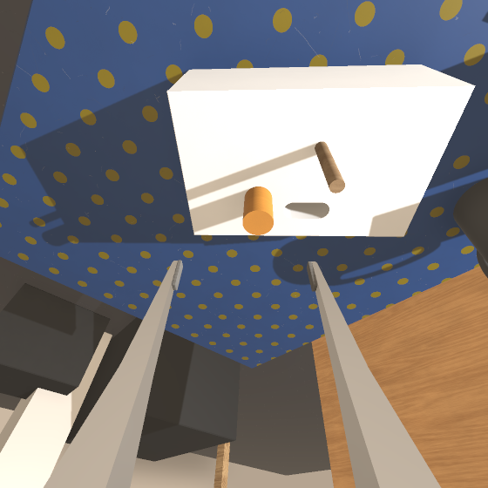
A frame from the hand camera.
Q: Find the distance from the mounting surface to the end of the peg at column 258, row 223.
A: 3.5 cm
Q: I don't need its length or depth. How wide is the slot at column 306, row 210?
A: 1.7 cm
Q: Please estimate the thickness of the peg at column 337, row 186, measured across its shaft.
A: 0.9 cm
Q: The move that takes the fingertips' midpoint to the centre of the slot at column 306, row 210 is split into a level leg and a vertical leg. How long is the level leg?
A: 5.8 cm
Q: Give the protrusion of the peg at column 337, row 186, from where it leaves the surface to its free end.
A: 5.7 cm
